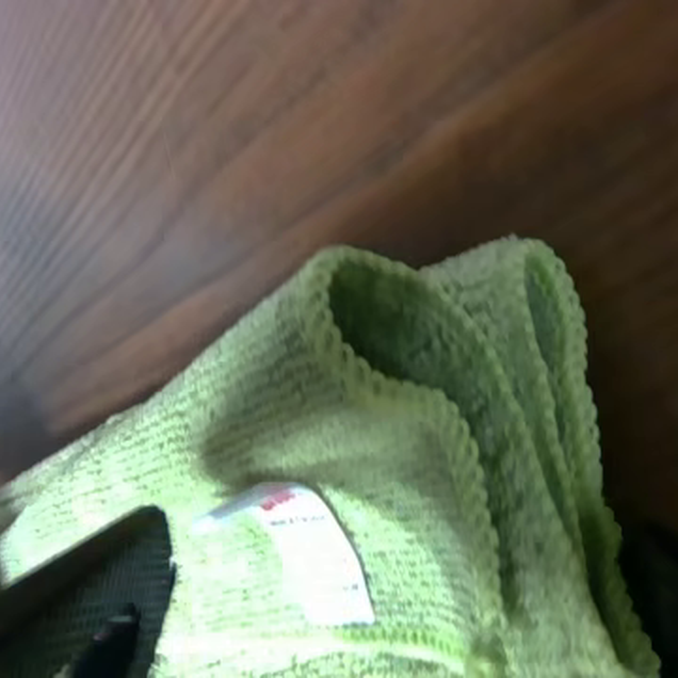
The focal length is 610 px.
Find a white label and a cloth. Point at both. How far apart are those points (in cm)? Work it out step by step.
White label: at (321, 565), depth ≈ 11.3 cm
Cloth: at (388, 392), depth ≈ 8.4 cm
Gap across the image ≈ 3.7 cm
Depth gap = 11.3 - 8.4 = 2.9 cm
Straight-line distance = sqrt(gap across the image^2 + depth gap^2) = sqrt(3.7^2 + 2.9^2) = 4.7 cm
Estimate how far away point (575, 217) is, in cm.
9.5
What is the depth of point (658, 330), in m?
0.089
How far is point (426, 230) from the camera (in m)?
0.114
